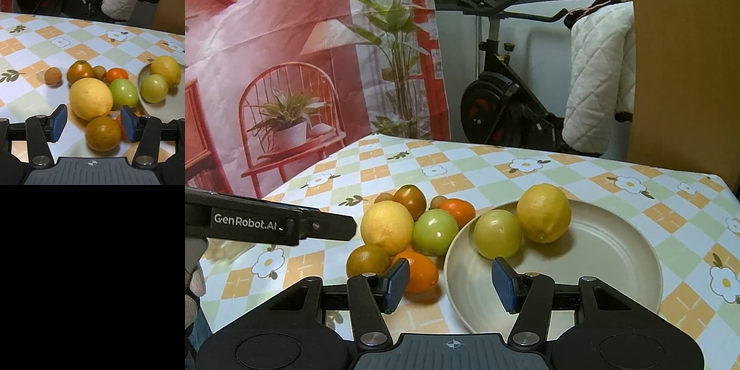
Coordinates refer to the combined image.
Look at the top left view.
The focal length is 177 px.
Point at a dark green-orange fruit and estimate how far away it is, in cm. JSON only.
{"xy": [103, 132], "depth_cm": 18.6}
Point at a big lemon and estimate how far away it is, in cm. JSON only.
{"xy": [91, 98], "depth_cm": 21.0}
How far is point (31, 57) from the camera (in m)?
0.33
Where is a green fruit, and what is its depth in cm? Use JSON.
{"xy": [124, 95], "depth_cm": 24.3}
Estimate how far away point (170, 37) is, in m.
0.52
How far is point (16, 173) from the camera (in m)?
0.05
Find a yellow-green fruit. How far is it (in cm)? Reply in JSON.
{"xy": [155, 88], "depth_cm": 26.5}
